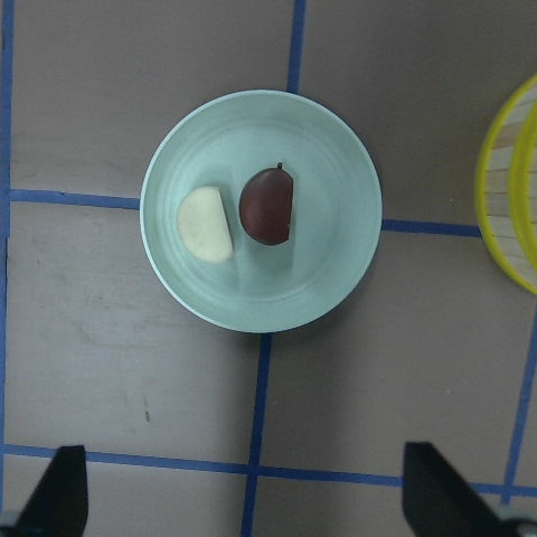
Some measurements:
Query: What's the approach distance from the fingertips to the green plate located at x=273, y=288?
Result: 302 millimetres.
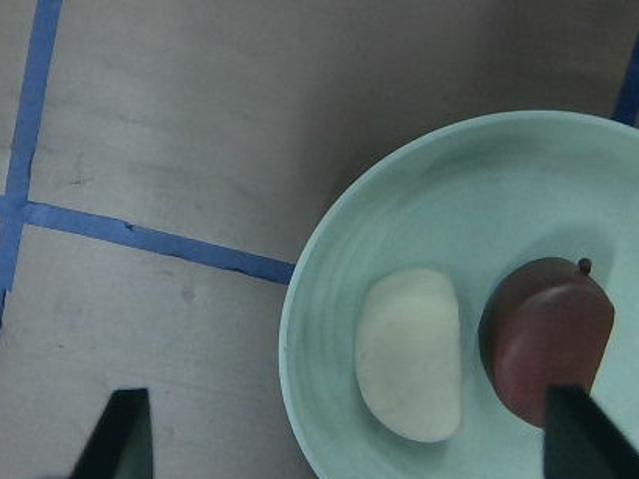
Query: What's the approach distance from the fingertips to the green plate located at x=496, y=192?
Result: 145 millimetres.
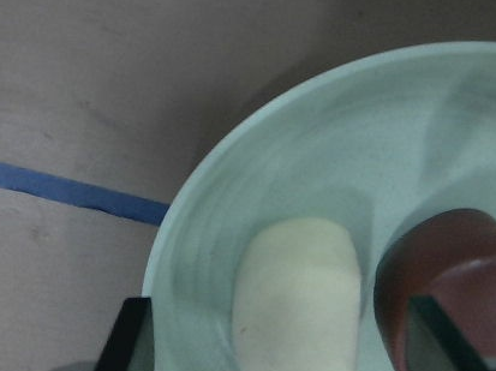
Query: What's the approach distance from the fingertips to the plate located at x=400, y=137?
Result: 37 millimetres.
